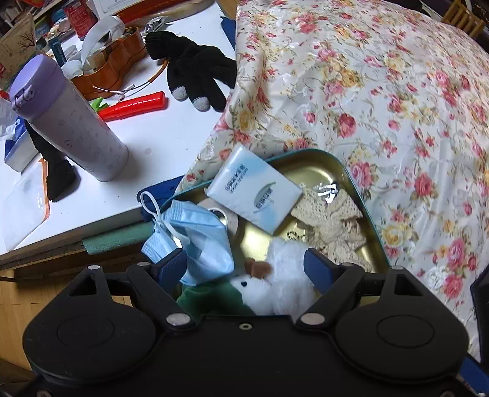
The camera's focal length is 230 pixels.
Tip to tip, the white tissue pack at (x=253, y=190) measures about 7.2 centimeters.
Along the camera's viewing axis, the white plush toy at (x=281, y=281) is 16.0 centimeters out.
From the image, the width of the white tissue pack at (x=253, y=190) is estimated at 5.0 centimeters.
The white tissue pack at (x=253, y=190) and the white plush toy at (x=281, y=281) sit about 7.6 centimeters from each other.
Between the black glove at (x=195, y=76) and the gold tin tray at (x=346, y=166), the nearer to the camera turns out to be the gold tin tray.
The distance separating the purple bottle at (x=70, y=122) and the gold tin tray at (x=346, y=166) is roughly 28.0 centimeters.
